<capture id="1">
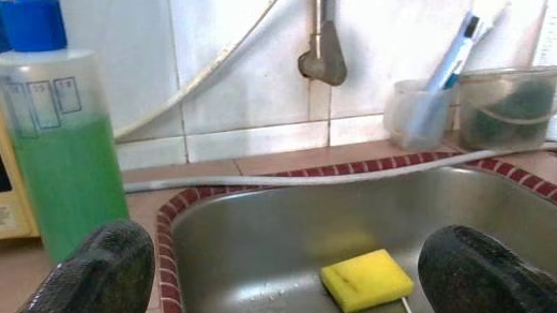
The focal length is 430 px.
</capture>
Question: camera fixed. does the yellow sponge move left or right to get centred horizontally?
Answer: left

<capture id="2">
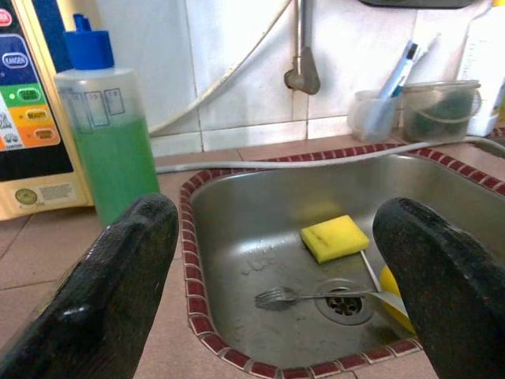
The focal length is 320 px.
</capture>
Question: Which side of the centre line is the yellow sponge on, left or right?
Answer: right

